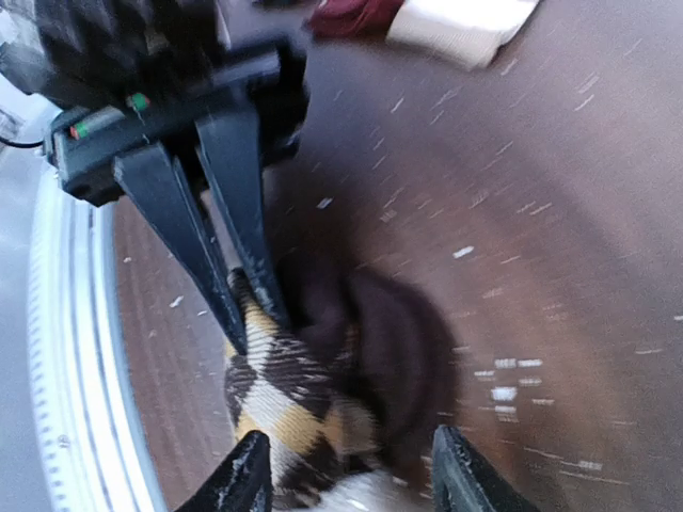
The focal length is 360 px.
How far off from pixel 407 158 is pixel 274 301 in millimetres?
102

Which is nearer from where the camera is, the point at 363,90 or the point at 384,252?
the point at 384,252

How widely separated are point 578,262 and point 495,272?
0.038 m

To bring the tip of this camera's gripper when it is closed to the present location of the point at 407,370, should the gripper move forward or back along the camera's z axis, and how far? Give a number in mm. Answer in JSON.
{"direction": "forward", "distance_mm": 44}

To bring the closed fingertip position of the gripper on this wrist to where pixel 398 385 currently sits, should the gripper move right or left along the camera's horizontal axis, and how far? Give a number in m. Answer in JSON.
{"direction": "right", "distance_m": 0.019}

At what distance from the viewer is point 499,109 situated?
0.170 meters

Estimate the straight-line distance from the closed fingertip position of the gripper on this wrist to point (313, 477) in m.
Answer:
0.022

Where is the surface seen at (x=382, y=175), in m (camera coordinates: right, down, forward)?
(0.018, -0.039, 0.179)

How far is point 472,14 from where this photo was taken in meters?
0.189

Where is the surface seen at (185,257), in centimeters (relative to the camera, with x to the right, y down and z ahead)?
(-5.2, 0.1, 11.0)

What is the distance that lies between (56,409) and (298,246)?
23.6cm

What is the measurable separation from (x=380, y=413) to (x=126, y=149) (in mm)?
132

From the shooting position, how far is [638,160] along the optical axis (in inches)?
5.36

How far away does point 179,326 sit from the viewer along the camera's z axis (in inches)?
7.40

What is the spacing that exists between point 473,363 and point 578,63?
0.182 m

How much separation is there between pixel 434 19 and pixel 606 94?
11.6cm

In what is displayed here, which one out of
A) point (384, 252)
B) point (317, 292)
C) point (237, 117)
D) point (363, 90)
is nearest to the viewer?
point (237, 117)

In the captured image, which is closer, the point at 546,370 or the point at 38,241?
the point at 546,370

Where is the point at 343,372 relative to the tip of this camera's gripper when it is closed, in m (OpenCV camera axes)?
(-0.003, -0.012, 0.034)

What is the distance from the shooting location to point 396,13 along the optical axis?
20.4cm

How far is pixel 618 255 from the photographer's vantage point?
128mm

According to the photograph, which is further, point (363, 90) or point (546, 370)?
point (363, 90)

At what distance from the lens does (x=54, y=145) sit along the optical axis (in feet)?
0.313

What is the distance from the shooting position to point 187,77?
108 mm

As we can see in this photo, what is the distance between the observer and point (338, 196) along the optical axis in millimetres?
183

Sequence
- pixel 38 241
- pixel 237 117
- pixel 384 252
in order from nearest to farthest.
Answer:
pixel 237 117 < pixel 384 252 < pixel 38 241

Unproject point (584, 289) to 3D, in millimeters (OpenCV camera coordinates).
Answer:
(99, 15, 129)
